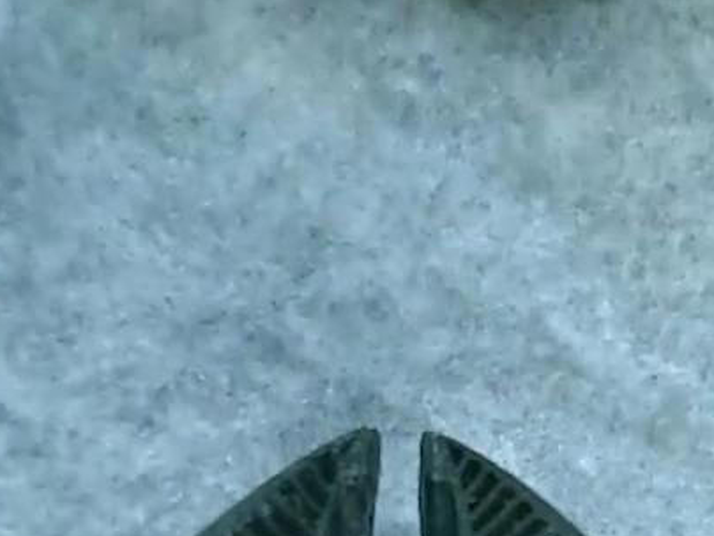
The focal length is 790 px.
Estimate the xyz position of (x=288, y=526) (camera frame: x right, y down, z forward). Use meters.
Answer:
(-0.009, 0.034, 0.104)

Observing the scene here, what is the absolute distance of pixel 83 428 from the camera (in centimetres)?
13.2

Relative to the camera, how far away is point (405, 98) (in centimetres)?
14.3

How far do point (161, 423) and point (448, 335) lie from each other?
0.161 ft

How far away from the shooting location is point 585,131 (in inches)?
5.61

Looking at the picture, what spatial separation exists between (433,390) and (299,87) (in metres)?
0.057

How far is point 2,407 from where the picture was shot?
5.23 inches

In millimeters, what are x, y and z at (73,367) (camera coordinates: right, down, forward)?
(-45, 16, 134)

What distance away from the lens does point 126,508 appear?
0.130 metres

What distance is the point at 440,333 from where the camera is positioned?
0.136 m

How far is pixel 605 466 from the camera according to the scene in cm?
13.3

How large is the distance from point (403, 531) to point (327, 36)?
0.086m

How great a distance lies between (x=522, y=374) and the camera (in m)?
0.135

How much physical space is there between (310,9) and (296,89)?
1.5 cm

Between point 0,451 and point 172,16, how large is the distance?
77 mm

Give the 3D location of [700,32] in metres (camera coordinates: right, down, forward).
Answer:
(0.065, -0.044, 0.146)

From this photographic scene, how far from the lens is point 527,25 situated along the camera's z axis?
0.145 metres
